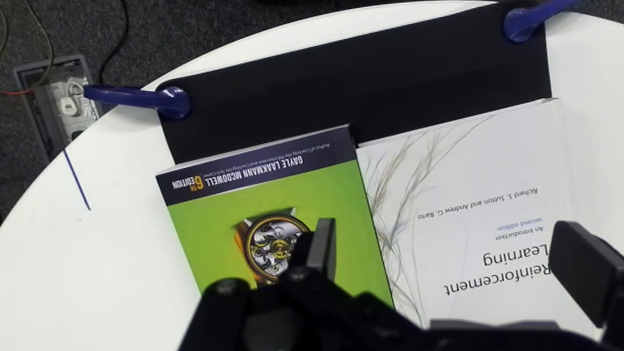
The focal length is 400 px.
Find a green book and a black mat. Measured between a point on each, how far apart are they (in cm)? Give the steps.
Green book: at (272, 199), depth: about 35.1 cm
Black mat: at (358, 87), depth: about 37.6 cm
Offset in the image plane: about 13.1 cm
Depth offset = 37.6 - 35.1 = 2.5 cm
Total distance = sqrt(offset in the image plane^2 + depth offset^2) = sqrt(13.1^2 + 2.5^2) = 13.3 cm
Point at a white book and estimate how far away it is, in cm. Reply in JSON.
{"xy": [462, 205], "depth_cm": 35.8}
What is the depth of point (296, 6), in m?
1.053
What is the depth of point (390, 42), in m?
0.367
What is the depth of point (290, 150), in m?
0.341
